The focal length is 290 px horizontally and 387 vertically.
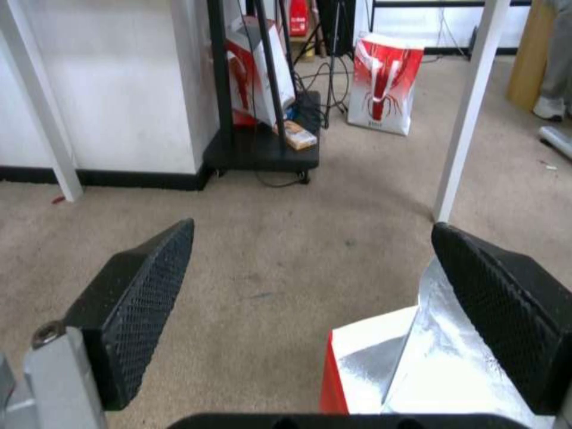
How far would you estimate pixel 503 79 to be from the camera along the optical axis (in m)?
2.01

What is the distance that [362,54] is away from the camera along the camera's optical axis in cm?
129.5

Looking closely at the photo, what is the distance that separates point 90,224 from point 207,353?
1.880 feet

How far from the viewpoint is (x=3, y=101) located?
947 millimetres

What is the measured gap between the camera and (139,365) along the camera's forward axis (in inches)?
3.15

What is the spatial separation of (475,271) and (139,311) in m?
0.10

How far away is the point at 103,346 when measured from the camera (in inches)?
2.57

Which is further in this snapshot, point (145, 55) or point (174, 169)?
point (174, 169)

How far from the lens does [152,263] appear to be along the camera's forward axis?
0.08 metres

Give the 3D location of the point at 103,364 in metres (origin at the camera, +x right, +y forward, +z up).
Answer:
(-0.043, 0.067, -0.026)

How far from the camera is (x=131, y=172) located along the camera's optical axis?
3.331ft

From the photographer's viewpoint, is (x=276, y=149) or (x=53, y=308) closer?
(x=53, y=308)

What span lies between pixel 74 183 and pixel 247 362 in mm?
831

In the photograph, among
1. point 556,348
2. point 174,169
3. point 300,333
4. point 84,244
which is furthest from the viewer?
point 174,169

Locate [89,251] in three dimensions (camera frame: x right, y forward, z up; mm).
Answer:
(-557, 809, -74)

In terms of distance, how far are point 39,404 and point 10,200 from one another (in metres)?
1.30

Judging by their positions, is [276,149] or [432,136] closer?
[276,149]

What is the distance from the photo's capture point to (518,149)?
1.24 metres

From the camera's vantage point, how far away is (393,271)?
0.75m

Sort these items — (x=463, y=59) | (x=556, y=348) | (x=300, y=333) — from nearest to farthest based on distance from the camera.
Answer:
(x=556, y=348), (x=300, y=333), (x=463, y=59)

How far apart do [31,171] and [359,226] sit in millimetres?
1182

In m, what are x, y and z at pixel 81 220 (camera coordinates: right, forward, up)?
(-0.649, 0.906, -0.010)

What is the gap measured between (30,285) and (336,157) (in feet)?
3.35
